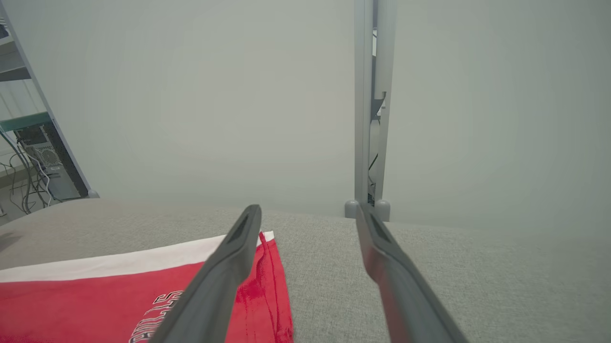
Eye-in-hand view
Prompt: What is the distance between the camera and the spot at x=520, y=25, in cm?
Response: approx. 38.6 cm

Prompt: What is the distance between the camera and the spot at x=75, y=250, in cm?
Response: approx. 30.2 cm

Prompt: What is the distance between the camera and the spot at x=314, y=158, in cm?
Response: approx. 60.4 cm

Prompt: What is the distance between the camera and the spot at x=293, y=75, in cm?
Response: approx. 52.7 cm

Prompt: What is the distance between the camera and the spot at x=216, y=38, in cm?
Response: approx. 53.2 cm

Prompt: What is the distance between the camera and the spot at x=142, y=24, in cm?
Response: approx. 55.8 cm

